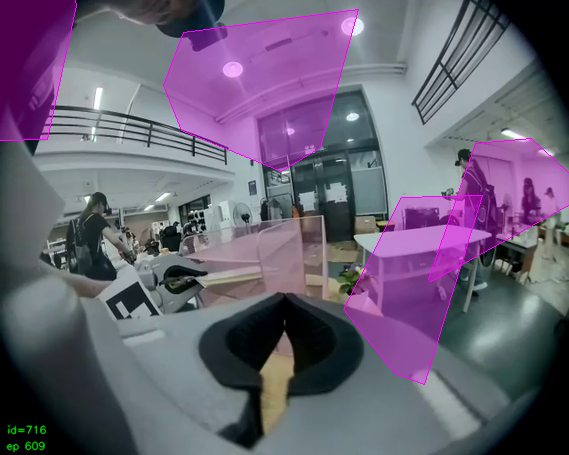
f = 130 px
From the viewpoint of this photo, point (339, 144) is 10 feet away.
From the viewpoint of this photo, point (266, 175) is 13 feet away.
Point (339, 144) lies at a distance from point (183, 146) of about 13 feet.
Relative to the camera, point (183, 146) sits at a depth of 9 feet.
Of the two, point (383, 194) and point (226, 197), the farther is point (226, 197).
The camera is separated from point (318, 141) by 11 feet.
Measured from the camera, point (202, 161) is 10 feet away.
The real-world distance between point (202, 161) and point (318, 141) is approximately 10 feet.
